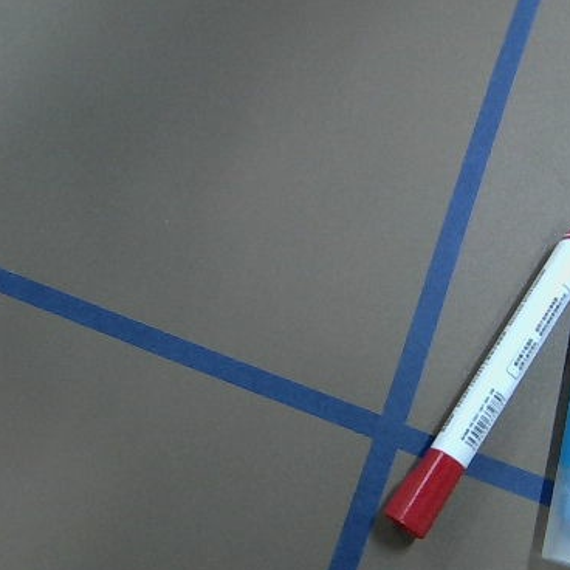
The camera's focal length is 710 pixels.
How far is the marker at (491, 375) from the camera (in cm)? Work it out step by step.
True span ≈ 1.5 cm
Opposite edges: (479, 368), (513, 390)
Span in pixels = √((513 - 479)² + (390 - 368)²) = 40 px
Depth = focal length · true span / span in pixels = 710 · 1.5 / 40 = 26.6 cm
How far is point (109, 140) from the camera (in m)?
0.326
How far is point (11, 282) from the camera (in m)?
0.305
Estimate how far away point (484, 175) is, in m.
0.315
